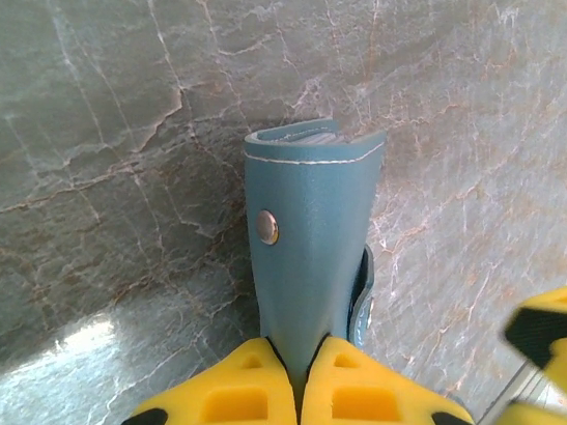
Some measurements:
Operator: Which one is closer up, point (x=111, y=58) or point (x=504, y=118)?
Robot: Point (x=111, y=58).
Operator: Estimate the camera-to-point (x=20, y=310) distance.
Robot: 8.8 cm.
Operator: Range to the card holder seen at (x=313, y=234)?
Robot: 7.3 cm.
